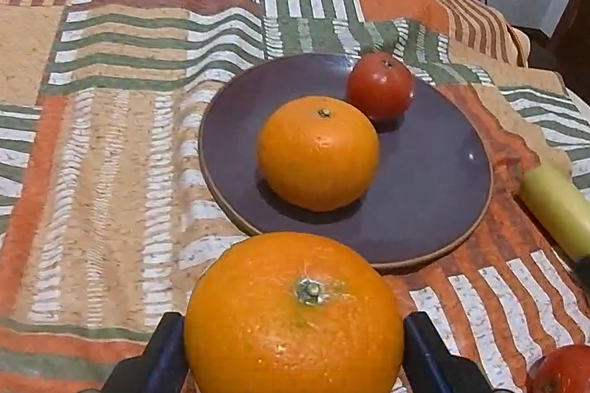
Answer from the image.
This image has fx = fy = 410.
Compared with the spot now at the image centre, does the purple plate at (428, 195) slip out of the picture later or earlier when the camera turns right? later
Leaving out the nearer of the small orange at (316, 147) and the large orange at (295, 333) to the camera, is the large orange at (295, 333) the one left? no
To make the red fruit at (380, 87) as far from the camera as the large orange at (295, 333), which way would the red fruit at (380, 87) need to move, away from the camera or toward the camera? toward the camera
